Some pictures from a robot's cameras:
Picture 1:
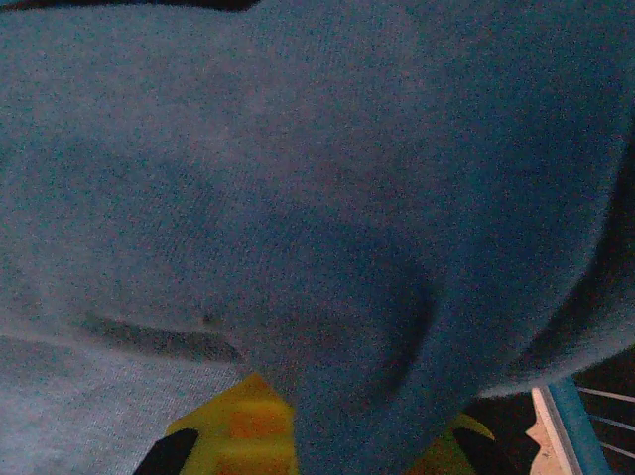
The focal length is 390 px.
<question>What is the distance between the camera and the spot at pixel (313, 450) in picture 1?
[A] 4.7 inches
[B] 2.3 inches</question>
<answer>B</answer>
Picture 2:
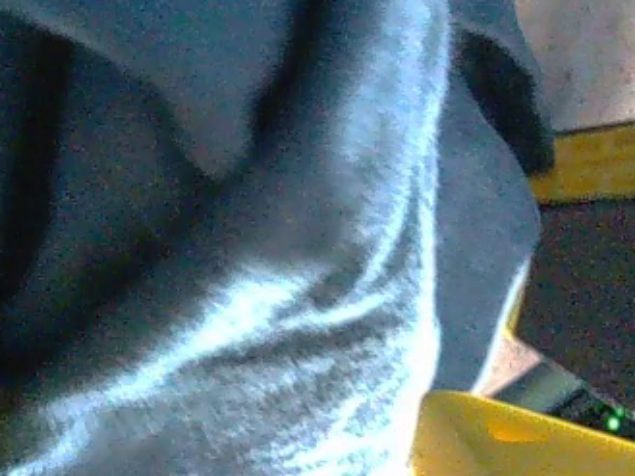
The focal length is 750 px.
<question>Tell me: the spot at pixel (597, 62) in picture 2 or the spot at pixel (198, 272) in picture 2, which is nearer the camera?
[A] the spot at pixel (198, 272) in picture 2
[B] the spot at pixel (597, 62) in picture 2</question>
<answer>A</answer>
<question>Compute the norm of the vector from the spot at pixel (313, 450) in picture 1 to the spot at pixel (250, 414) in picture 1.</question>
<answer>0.7 inches</answer>
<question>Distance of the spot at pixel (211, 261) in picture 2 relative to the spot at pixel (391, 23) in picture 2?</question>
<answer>1.2 inches</answer>
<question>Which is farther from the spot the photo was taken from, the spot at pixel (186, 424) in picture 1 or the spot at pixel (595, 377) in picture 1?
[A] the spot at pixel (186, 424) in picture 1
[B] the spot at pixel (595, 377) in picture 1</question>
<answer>B</answer>
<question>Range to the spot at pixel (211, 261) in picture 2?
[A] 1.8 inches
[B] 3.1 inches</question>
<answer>B</answer>
